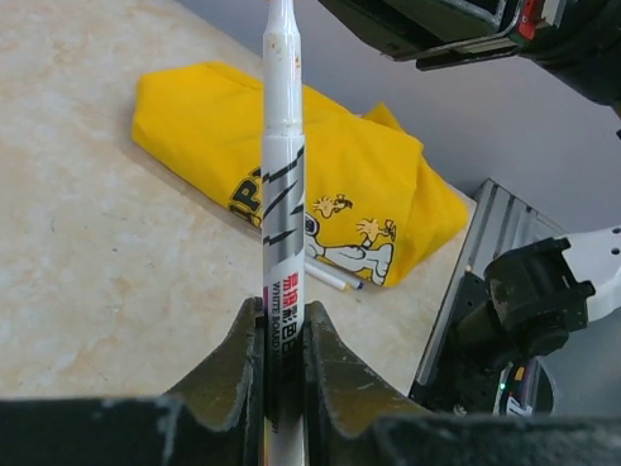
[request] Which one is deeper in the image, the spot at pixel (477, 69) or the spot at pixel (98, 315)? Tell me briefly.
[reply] the spot at pixel (477, 69)
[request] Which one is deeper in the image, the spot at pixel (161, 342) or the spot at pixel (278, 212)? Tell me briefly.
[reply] the spot at pixel (161, 342)
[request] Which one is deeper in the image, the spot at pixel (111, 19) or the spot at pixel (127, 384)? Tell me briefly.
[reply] the spot at pixel (111, 19)
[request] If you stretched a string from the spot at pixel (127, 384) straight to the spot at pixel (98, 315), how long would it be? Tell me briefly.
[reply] That's roughly 64mm.
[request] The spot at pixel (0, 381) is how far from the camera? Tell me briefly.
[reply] I'd say 342mm.
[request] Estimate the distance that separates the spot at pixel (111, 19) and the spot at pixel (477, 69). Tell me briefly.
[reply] Roughly 488mm.
